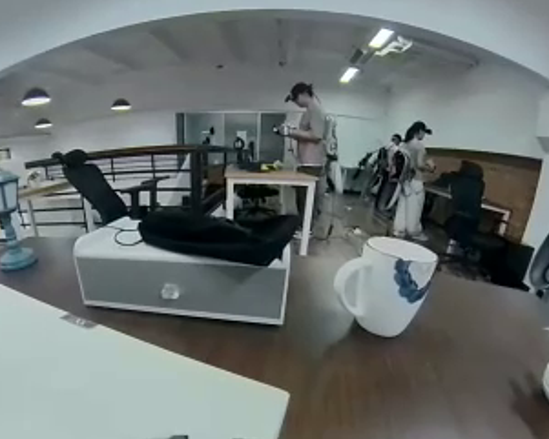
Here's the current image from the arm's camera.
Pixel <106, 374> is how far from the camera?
Approximately 0.1 m.
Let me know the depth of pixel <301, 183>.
Approximately 2.5 m.
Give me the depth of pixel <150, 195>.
Approximately 2.1 m.
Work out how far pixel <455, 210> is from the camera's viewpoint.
Approximately 2.7 m.
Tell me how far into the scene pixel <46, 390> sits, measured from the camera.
Approximately 0.1 m.
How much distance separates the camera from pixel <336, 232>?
Approximately 3.6 m.
